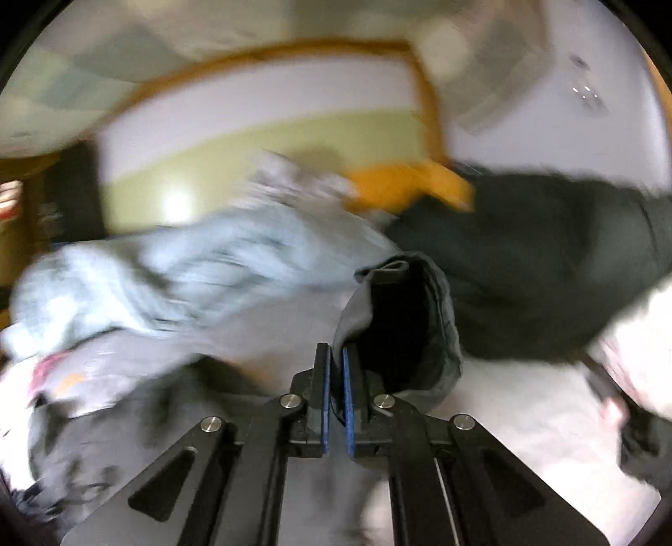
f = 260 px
* **less depth (point (249, 284) vs point (544, 179)):** point (544, 179)
* **viewer distance to point (461, 116) (cm):** 68.9
* **farther of point (370, 221) and point (323, 251):** point (370, 221)
* **dist point (370, 221) to point (461, 116) (cm):** 52.2
* **depth to point (489, 112) (cm):** 55.9
* **point (171, 235) depth estimate (cm):** 63.8
* **distance between point (489, 112) and point (544, 179) (cm):** 40.1
